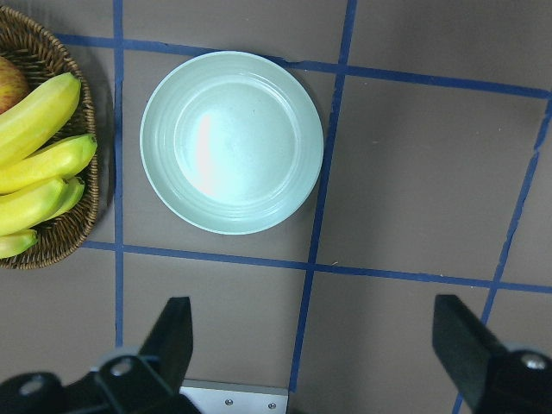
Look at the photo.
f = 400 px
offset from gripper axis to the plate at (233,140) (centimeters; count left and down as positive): +7.3, -5.0
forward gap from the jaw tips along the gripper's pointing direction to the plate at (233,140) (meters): 0.305
